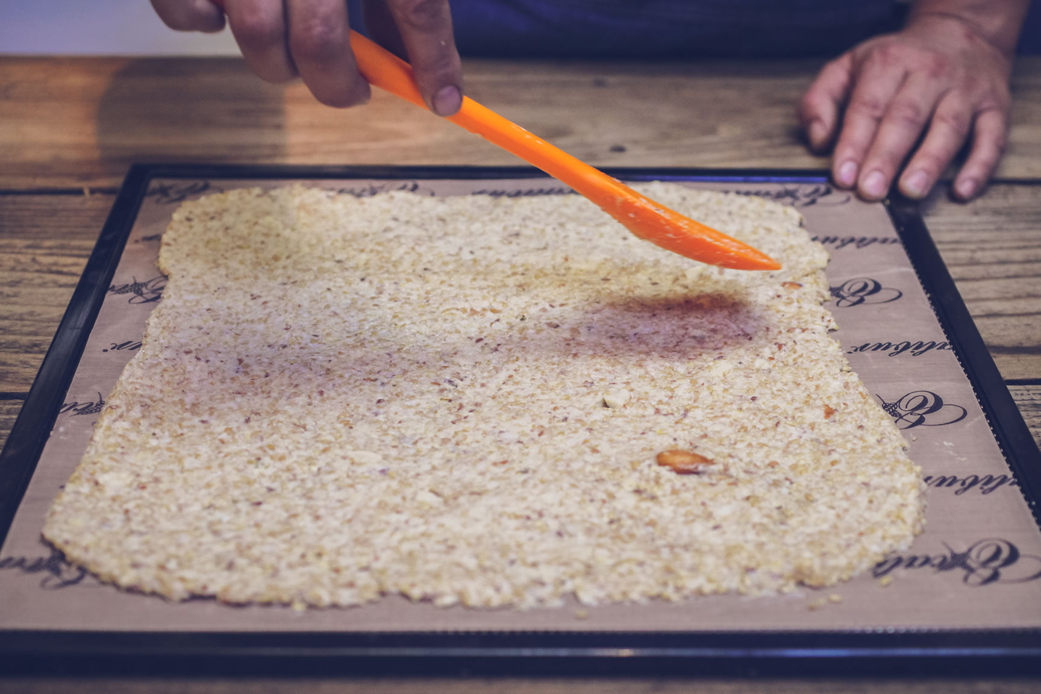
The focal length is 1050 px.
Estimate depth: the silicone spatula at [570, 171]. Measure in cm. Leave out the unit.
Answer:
43.6
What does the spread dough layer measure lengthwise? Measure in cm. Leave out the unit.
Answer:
32.5
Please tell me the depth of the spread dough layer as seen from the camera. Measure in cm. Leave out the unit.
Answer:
44.0
